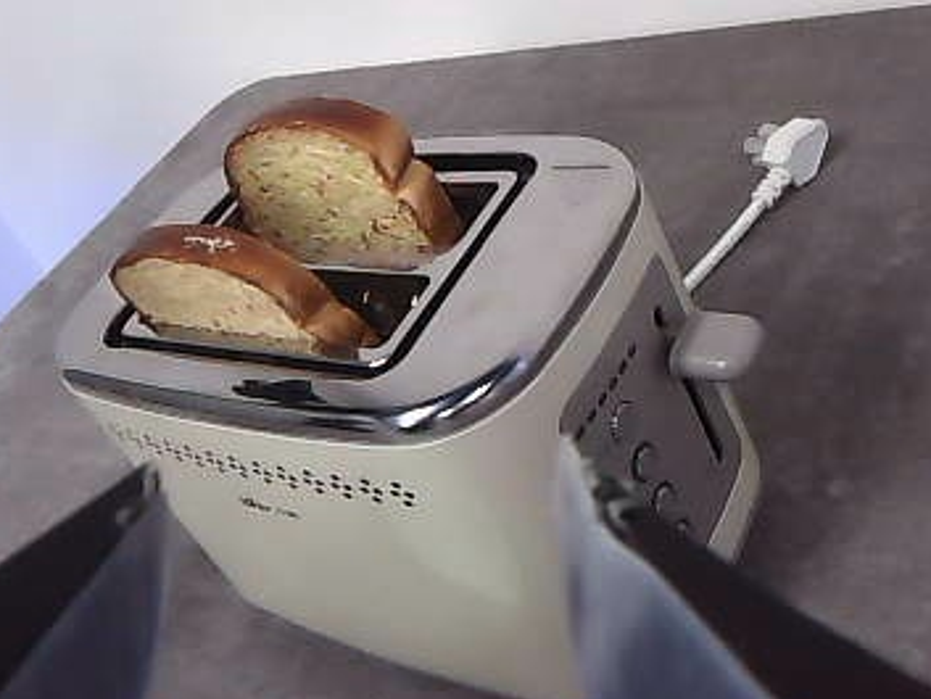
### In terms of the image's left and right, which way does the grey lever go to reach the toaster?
left

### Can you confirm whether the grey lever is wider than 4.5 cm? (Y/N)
N.

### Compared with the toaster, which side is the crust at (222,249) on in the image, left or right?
left

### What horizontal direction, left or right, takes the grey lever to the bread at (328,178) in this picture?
left

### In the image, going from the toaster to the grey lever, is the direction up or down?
up

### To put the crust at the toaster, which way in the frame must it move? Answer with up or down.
down

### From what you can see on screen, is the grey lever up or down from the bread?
down

